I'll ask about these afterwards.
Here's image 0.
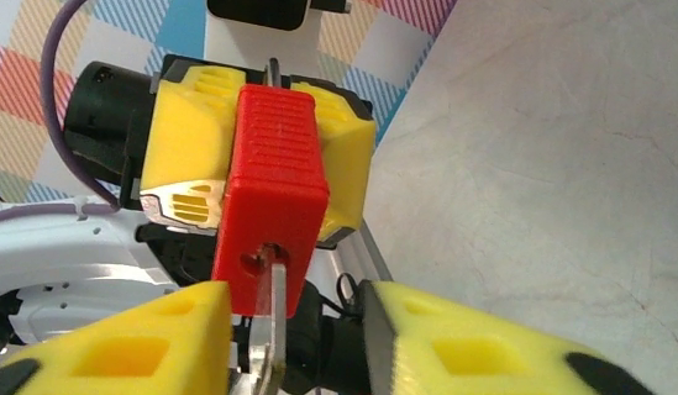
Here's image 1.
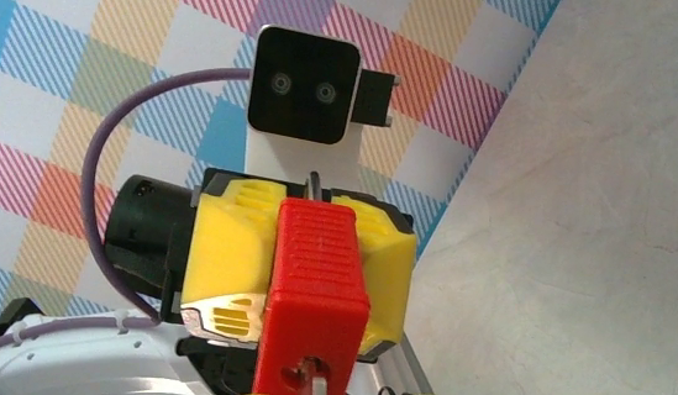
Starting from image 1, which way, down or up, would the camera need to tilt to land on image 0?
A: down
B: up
A
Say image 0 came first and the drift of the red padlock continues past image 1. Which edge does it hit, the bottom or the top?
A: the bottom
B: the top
A
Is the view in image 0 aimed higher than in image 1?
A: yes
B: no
B
